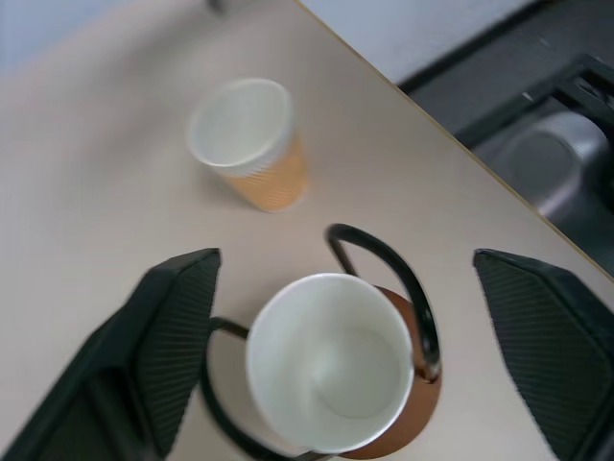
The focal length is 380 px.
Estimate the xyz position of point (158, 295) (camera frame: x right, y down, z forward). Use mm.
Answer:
(-27, 12, 70)

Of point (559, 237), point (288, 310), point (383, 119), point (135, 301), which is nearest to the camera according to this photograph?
point (135, 301)

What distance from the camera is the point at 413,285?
0.461 ft

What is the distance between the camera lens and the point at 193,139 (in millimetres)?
251

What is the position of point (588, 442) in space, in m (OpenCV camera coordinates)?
(0.048, 0.036, 0.063)

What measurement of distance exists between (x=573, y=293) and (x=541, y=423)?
2.8 centimetres

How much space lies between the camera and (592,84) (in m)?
0.908

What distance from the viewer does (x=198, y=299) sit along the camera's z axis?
86 millimetres

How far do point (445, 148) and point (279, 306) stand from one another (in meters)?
0.193

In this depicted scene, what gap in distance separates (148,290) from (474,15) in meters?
1.264

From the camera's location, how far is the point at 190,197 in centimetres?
33.6

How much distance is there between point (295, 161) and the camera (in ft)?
0.887

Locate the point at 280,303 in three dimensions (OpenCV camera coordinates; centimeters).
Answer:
(-1.3, 3.5, 18.7)

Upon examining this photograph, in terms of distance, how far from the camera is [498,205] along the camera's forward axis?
26.9 centimetres

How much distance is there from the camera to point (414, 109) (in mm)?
315

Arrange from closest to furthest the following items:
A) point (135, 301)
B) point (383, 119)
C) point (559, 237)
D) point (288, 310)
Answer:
point (135, 301)
point (288, 310)
point (559, 237)
point (383, 119)

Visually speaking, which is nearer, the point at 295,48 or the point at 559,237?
the point at 559,237

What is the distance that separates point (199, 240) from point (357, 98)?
0.185 m

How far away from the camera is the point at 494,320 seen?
9.4cm

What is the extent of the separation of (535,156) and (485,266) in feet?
1.205

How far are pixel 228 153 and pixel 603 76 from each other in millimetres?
1039

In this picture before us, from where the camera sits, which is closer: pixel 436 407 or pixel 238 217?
pixel 436 407

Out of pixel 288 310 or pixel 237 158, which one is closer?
pixel 288 310
